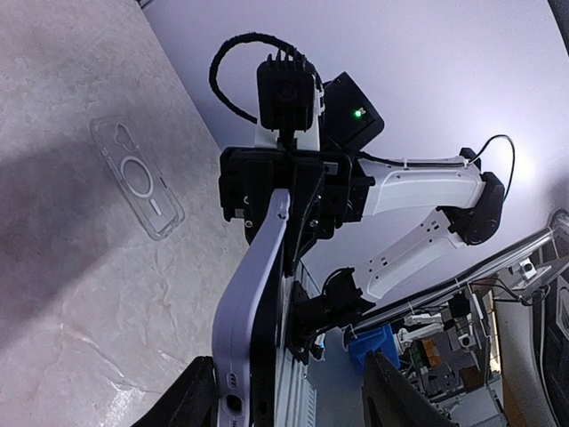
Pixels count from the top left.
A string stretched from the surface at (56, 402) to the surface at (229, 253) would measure 34.4 cm.
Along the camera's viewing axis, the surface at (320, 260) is 80.0 cm out.
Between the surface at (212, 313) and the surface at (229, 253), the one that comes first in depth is the surface at (212, 313).
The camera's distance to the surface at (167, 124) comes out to 45.7 cm.
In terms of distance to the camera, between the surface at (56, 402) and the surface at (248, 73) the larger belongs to the surface at (248, 73).
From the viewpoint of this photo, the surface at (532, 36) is 50.6 cm away.
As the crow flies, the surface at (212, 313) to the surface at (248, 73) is 50.2 cm.
